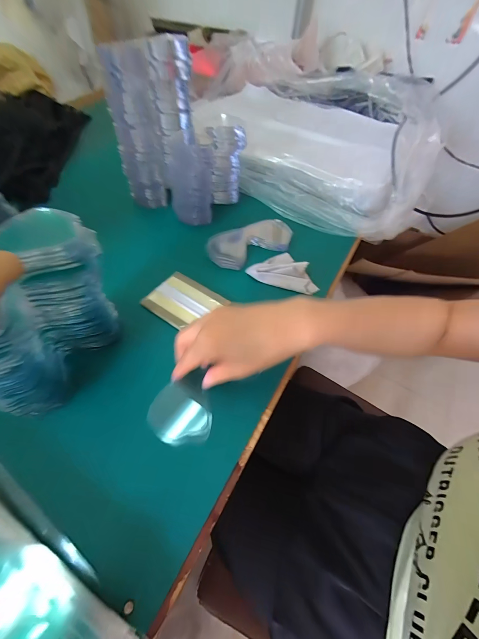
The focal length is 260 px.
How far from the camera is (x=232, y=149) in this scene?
1.428 ft

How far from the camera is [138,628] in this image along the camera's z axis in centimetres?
18.3

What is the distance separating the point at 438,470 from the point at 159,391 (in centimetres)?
29.3

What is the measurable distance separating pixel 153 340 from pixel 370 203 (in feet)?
1.439

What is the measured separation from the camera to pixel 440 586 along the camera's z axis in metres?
0.155

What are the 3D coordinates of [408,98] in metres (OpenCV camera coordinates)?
(0.402, -0.526, 0.615)

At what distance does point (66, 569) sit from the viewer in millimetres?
199

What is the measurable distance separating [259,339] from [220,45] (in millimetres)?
994

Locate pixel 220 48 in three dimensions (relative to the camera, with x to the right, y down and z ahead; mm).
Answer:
(-58, -813, 778)

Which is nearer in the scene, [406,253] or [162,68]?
[162,68]

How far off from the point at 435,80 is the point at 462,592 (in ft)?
4.017

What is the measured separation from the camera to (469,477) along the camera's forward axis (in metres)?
0.180

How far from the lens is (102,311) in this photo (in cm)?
30.0

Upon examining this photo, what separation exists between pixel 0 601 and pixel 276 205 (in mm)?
564

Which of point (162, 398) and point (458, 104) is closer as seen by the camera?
point (162, 398)

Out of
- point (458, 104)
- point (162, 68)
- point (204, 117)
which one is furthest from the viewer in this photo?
point (458, 104)

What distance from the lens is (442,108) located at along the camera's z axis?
810 millimetres

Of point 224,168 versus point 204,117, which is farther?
point 204,117

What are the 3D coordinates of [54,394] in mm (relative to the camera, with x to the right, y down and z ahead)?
(-188, 76, 262)

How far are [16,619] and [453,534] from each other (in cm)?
29.7

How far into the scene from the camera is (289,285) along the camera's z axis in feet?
1.235

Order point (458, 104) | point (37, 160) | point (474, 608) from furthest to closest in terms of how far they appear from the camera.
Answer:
point (458, 104)
point (37, 160)
point (474, 608)

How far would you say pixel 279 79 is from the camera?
0.712m
